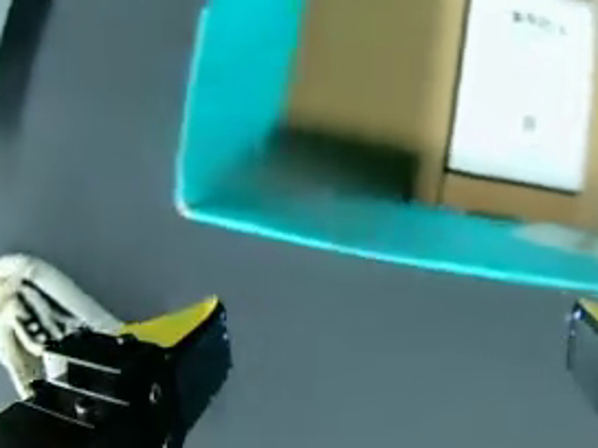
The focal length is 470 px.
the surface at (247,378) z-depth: 0.418 m
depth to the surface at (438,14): 0.338 m
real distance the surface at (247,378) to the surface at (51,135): 0.318 m
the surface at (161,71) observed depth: 0.407 m
